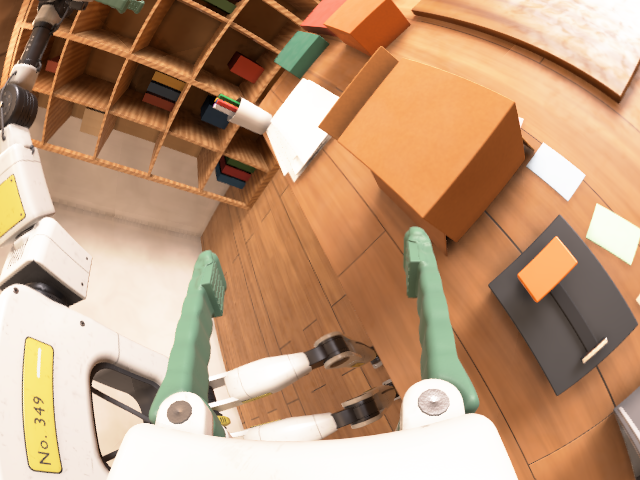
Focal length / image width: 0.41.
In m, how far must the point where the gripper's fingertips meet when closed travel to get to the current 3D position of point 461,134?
0.20

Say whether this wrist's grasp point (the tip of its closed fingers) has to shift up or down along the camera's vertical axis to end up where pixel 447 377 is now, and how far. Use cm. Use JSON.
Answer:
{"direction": "down", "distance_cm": 3.0}

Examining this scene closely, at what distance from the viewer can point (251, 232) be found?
223.3 cm

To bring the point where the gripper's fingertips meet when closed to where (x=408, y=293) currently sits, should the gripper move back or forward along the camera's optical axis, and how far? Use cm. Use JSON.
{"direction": "back", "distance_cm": 3.4}

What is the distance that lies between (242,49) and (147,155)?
135.7 centimetres

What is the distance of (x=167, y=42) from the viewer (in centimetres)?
140.6

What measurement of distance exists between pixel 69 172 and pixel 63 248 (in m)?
2.59

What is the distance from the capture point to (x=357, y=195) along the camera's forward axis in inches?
19.44

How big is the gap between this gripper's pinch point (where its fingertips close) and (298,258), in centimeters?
155.8

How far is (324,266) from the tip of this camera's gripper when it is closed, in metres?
1.38

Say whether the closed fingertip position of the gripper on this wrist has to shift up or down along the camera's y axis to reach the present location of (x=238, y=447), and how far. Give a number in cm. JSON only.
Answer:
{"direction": "down", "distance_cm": 3.4}

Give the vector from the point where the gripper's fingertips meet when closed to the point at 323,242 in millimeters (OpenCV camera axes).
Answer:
(13, -8, 357)

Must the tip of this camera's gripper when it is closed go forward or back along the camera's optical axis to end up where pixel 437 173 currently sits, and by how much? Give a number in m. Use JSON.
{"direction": "forward", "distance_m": 0.061}

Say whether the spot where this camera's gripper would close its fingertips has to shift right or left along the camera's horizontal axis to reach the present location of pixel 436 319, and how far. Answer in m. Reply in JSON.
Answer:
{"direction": "right", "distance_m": 0.052}

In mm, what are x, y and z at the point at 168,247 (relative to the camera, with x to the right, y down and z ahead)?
(-1765, 87, 2708)

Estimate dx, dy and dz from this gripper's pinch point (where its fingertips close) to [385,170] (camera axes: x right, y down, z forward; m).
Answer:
(0.080, -0.092, 0.108)

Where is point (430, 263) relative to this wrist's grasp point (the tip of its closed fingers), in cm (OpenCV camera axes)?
(6.5, -0.1, -4.5)

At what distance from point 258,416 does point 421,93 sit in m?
2.22

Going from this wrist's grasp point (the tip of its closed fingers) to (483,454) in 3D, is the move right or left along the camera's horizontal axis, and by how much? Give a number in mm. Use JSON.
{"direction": "right", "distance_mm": 40}

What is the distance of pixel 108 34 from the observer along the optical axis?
101.5 cm
